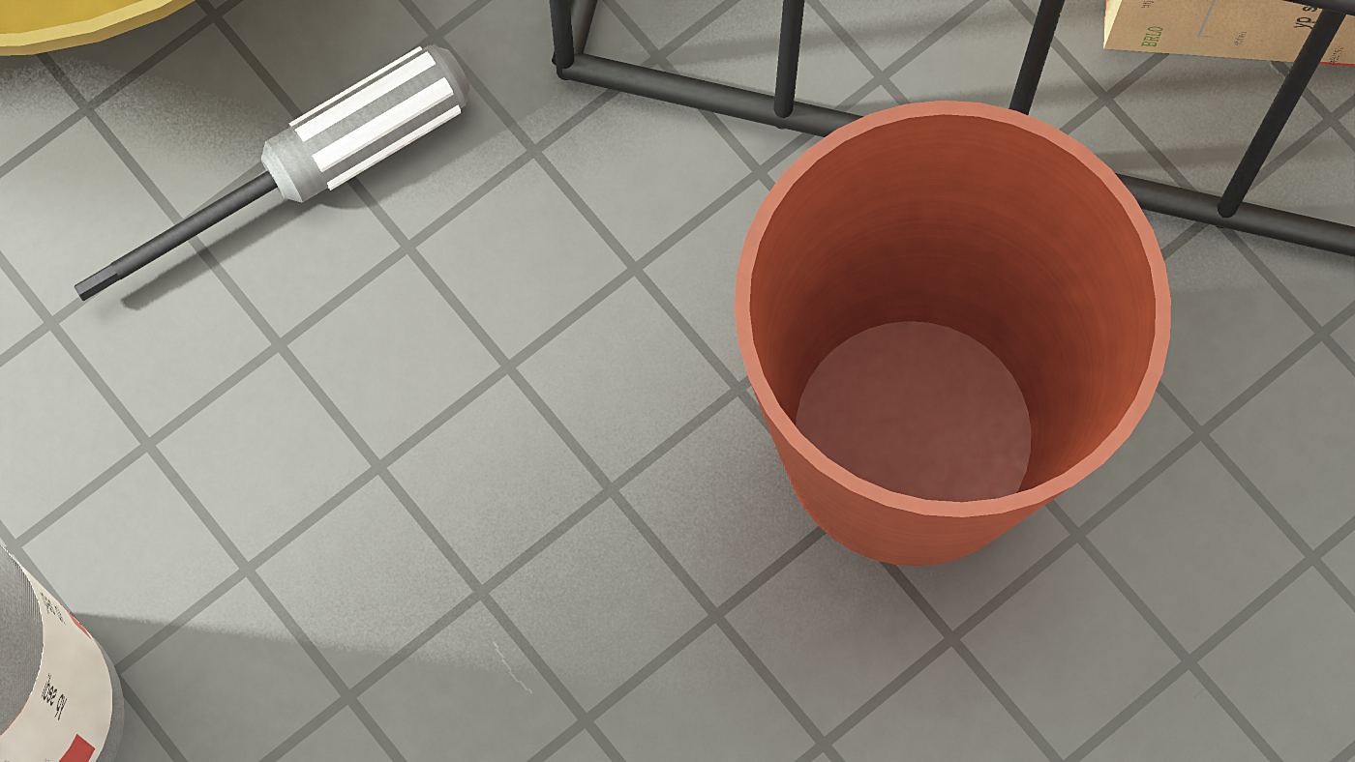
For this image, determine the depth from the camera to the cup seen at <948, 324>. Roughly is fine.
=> approx. 68cm
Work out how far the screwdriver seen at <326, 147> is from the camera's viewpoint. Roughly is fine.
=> approx. 68cm
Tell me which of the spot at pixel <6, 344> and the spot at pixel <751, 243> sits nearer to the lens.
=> the spot at pixel <751, 243>
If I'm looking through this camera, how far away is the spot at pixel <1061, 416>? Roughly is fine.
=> approx. 65cm
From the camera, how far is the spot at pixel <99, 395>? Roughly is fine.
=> approx. 68cm
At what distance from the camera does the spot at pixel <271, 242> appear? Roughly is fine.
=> approx. 69cm
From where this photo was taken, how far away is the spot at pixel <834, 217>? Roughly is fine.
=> approx. 61cm
